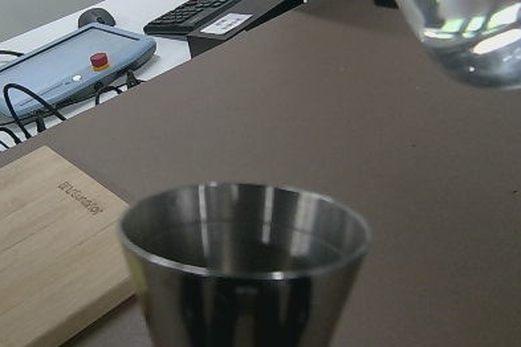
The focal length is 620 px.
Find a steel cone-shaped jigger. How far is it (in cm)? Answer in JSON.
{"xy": [264, 292], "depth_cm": 11.7}
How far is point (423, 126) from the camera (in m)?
0.563
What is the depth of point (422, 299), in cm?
39.3
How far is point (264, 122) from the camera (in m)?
0.627
